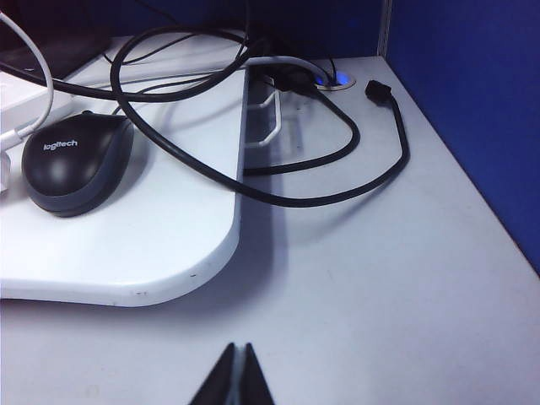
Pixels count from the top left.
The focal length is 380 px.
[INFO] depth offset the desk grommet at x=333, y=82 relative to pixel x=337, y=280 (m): 0.259
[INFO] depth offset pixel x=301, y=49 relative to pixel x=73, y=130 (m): 0.336
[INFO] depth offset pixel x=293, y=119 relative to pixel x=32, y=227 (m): 0.211
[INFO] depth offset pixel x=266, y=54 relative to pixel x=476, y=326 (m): 0.194
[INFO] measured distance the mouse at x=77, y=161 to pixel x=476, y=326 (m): 0.253
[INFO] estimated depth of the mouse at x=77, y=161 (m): 0.227
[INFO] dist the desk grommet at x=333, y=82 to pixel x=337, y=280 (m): 0.336
